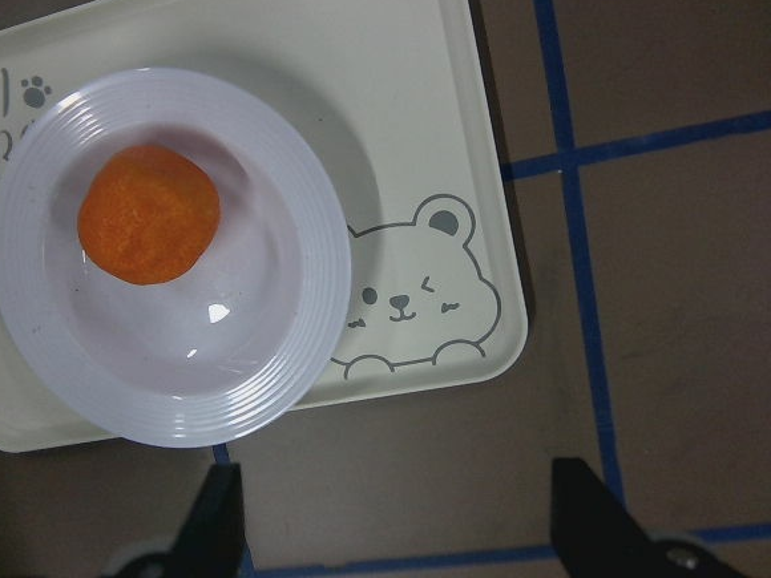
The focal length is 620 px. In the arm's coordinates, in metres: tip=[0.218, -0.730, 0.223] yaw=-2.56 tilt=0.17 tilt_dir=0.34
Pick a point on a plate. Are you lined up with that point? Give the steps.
Plate: at (188, 362)
Where the gripper would land: (428, 329)
Error right in the picture ≈ -0.155 m
Error up in the picture ≈ -0.024 m
Picture right, in the arm's axes = (cos(yaw), sin(yaw)) = (cos(-2.56), sin(-2.56)) = (-0.836, -0.549)
Picture up, in the arm's axes = (-sin(yaw), cos(yaw)) = (0.549, -0.836)
Move = error right × picture right + error up × picture up = -0.155 × (-0.836, -0.549) + (-0.024) × (0.549, -0.836) = (0.116, 0.105) m
New position = tip + move = (0.218, -0.730) + (0.116, 0.105) = (0.334, -0.625) m
Length of the move = √(0.116² + 0.105²) = 0.156 m
Lined up (within 0.02 m)? 0.156 ≥ 0.02, so no
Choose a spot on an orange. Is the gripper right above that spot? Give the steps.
Orange: at (149, 211)
Where the gripper would land: (428, 329)
Error right in the picture ≈ -0.133 m
Error up in the picture ≈ 0.073 m
Picture right, in the arm's axes = (cos(yaw), sin(yaw)) = (cos(-2.56), sin(-2.56)) = (-0.836, -0.549)
Picture up, in the arm's axes = (-sin(yaw), cos(yaw)) = (0.549, -0.836)
Move = error right × picture right + error up × picture up = -0.133 × (-0.836, -0.549) + 0.073 × (0.549, -0.836) = (0.151, 0.012) m
New position = tip + move = (0.218, -0.730) + (0.151, 0.012) = (0.369, -0.718) m
Length of the move = √(0.151² + 0.012²) = 0.151 m
Lined up (within 0.02 m)? 0.151 ≥ 0.02, so no
